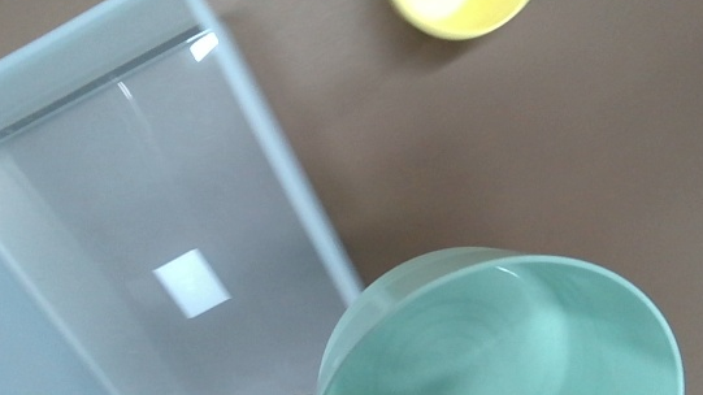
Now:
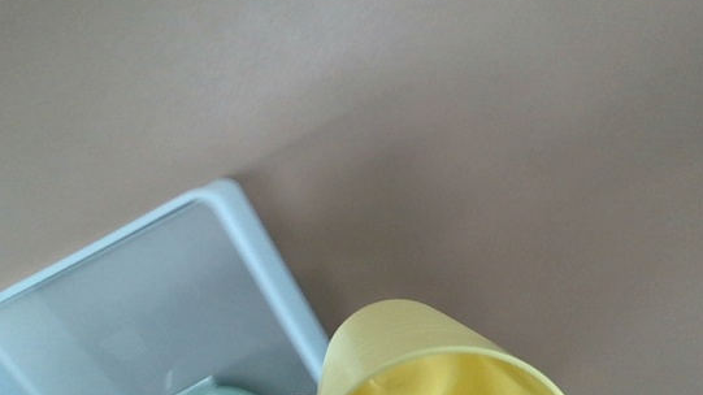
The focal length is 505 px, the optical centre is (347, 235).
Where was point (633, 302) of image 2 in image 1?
[665, 184]
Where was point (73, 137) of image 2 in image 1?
out of view
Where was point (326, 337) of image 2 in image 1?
[323, 208]
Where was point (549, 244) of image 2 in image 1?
[573, 111]
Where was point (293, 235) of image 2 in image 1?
[287, 87]
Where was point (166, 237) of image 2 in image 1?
[149, 83]
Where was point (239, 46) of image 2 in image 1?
out of view
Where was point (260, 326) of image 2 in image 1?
[251, 193]
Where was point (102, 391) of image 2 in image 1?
[81, 260]
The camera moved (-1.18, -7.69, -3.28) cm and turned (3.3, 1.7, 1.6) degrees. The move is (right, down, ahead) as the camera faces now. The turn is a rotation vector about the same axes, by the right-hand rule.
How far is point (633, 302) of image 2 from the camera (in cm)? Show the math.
Same point in image 1: (665, 184)
Lens distortion: small
Without the rotation = (665, 184) rotated by (-3.3, -1.7, -1.6) degrees = (642, 205)
Parallax in y = 205 - 302 = -97 px
Pixels from centre = 205 - 235 = -30 px
Depth = (focal length × move down - pixels from centre × move ahead) / parallax = (505 × (-7.69) - (-30) × (-3.28)) / (-97) = (-3883.45 - 98.4) / (-97) = -3981.85 / (-97) = 41.0 cm
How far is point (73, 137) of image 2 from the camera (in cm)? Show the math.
Same point in image 1: out of view, so can't triangulate
Depth ≈ 33.4 cm
